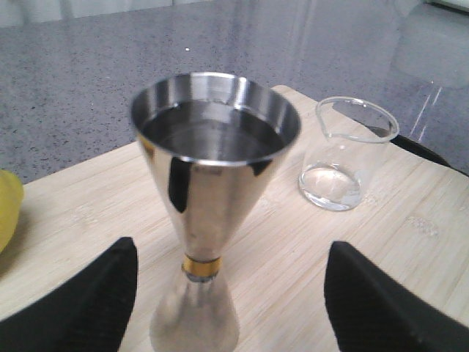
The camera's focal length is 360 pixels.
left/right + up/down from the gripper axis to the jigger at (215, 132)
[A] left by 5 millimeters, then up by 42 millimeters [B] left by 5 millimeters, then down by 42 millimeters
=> A
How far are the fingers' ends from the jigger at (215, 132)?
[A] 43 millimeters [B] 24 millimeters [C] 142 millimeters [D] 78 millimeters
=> A
